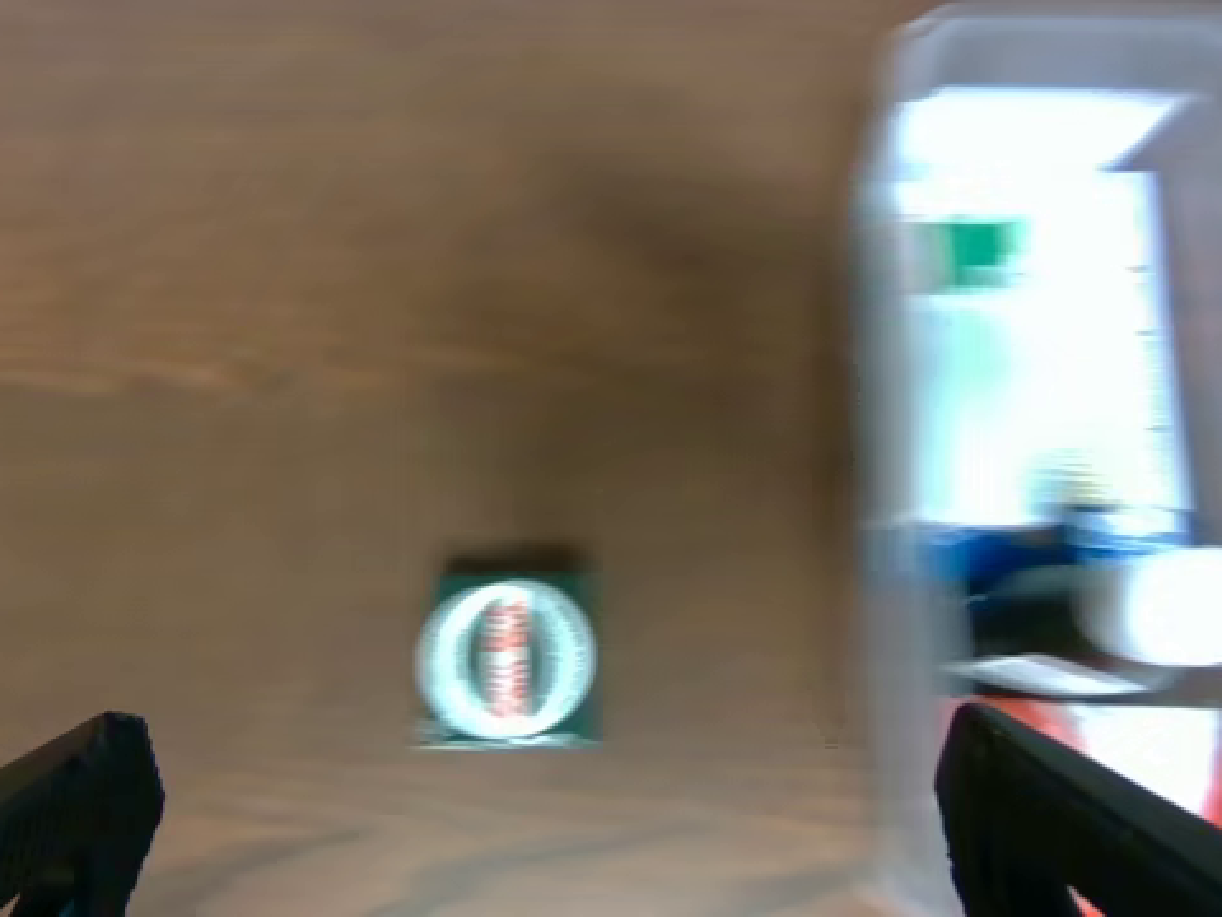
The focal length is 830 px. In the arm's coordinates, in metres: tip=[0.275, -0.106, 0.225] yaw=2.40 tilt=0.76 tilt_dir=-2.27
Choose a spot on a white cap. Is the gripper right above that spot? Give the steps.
White cap: at (1192, 607)
Going straight down, the gripper lands at: (545, 731)
Gap right in the image ≈ 0.171 m
Gap up in the image ≈ 0.033 m
Image right, in the arm's axes = (cos(yaw), sin(yaw)) = (cos(2.40), sin(2.40)) = (-0.737, 0.675)
Image up, in the arm's axes = (-sin(yaw), cos(yaw)) = (-0.675, -0.737)
Move = gap right × image right + gap up × image up = 0.171 × (-0.737, 0.675) + 0.033 × (-0.675, -0.737) = (-0.148, 0.091) m
Goal = tip + move = (0.275, -0.106) + (-0.148, 0.091) = (0.127, -0.015) m
Distance to move = √((-0.148)² + 0.091²) = 0.174 m
Lined up (within 0.02 m)? 0.174 ≥ 0.02, so no
